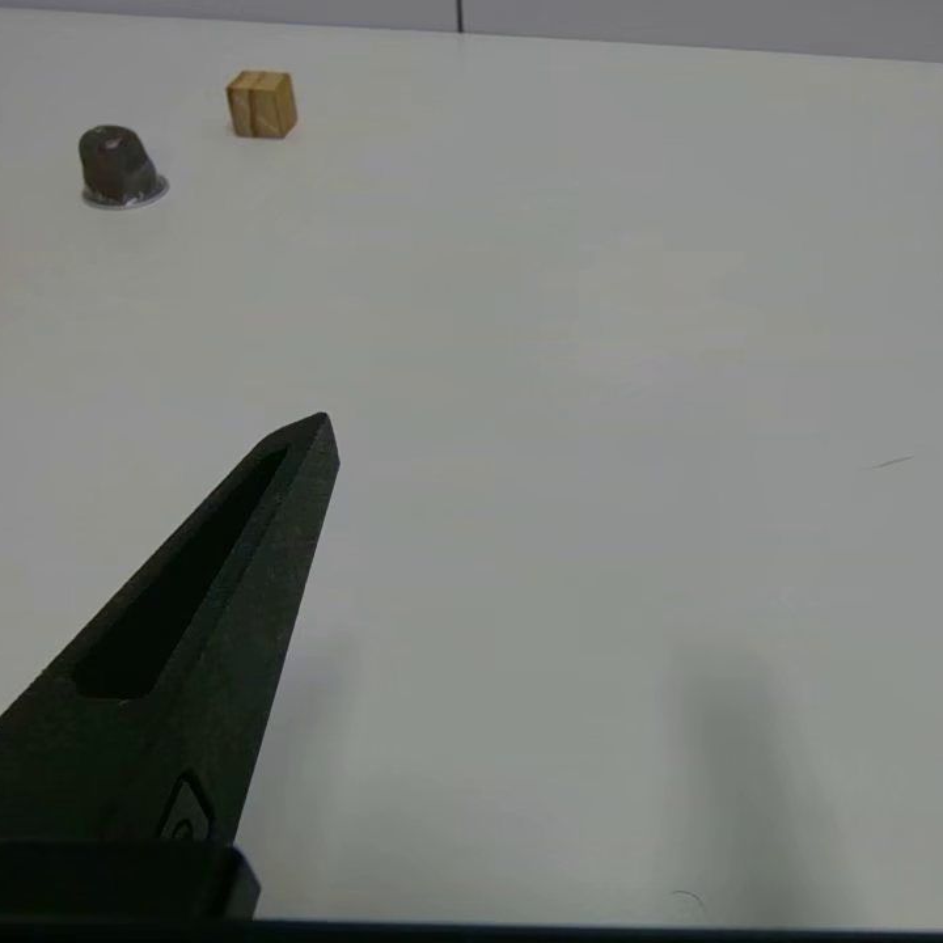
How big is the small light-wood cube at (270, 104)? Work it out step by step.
Actual span ≈ 3.1 cm
Edge pixels: (229, 104), (295, 104)
Apparent span = 295 - 229 = 66 px
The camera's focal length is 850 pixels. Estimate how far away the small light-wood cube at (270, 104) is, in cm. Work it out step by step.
Distance = focal length * actual span / apparent span = 850 * 3.1 / 66 = 39.9 cm
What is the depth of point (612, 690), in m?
0.211
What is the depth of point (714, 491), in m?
0.264
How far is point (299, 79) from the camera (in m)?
0.497
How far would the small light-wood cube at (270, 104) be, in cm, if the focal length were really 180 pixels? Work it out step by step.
Distance = focal length * actual span / apparent span = 180 * 3.1 / 66 = 8.5 cm
